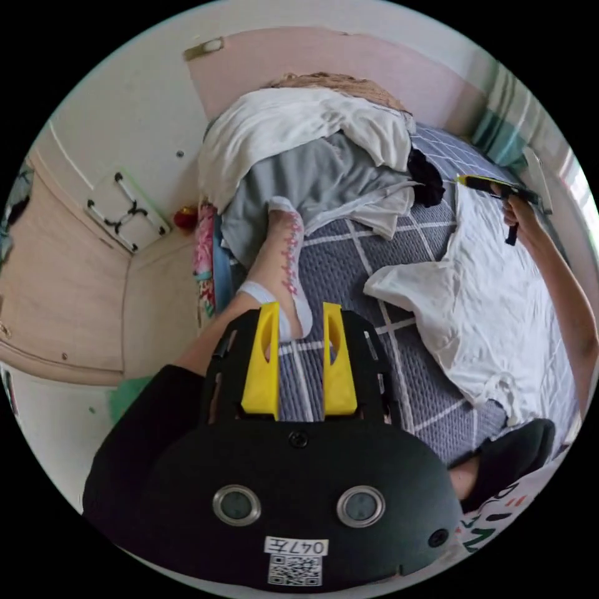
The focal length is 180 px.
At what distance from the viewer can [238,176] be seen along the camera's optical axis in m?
0.29

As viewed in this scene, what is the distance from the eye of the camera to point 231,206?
0.33m

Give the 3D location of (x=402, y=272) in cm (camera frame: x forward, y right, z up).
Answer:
(32.4, 20.8, 6.6)

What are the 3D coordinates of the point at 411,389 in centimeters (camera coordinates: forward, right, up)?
(26.9, 20.6, -15.9)

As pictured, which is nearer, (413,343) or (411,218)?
(413,343)

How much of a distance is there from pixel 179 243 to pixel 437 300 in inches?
61.04

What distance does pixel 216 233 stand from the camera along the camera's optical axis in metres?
0.36

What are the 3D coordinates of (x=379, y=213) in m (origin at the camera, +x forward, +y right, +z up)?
(0.348, 0.176, 0.208)

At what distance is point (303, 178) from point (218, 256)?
0.826 feet

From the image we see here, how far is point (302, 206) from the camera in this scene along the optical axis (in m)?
0.35

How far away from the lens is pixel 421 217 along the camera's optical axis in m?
0.36

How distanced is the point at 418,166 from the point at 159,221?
1633 mm

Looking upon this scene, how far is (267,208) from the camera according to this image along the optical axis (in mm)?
333

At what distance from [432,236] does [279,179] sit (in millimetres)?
390

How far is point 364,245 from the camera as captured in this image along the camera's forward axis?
0.35m

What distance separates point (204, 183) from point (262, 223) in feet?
0.66

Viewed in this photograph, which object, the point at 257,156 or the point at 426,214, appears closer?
the point at 257,156

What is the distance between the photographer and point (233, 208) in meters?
0.33

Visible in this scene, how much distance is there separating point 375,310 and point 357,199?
0.854 feet

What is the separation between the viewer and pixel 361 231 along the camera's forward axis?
35.9cm
